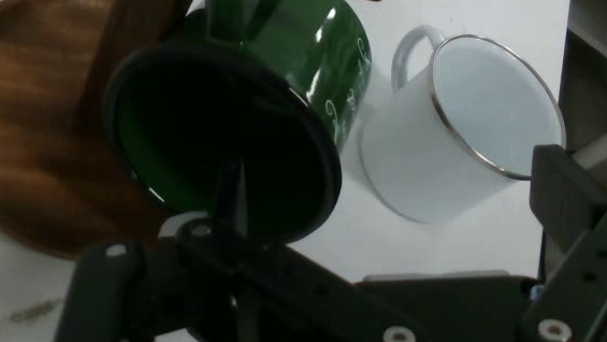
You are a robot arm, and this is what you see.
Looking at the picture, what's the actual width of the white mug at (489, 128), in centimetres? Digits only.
10.6

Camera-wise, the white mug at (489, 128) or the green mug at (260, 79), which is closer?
green mug

